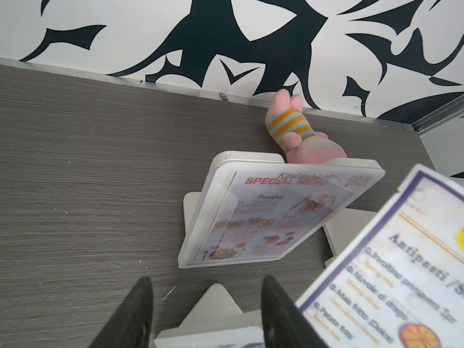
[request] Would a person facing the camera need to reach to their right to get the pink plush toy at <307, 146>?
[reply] No.
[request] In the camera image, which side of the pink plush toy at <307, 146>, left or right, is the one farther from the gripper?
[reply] Right.
